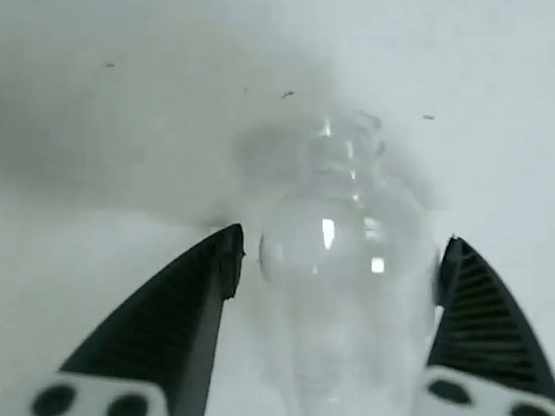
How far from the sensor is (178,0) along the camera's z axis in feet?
0.365

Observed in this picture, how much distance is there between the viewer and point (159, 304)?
0.103 m

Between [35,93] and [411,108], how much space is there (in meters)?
0.101

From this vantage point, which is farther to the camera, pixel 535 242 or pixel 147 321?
pixel 535 242

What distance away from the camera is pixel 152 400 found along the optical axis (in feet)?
0.244

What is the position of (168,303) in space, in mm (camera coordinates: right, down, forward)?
(-25, 22, 104)

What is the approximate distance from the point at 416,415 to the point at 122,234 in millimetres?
97

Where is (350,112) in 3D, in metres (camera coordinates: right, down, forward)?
(0.020, -0.026, 0.124)

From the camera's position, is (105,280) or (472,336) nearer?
(472,336)

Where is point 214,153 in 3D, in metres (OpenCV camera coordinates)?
(-0.018, -0.015, 0.127)

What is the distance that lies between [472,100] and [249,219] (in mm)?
71

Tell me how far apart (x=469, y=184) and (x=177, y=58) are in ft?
0.296

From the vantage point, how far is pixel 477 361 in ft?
0.276

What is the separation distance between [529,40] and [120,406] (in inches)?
5.00

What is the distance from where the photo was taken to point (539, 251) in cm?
14.3

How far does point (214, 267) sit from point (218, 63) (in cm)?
5.3

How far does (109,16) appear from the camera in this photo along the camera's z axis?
112 mm

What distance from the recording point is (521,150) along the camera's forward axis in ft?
0.425

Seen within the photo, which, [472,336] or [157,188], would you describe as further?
[157,188]

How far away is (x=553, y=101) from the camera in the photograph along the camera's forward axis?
124 mm

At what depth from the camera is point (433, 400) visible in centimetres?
7.4
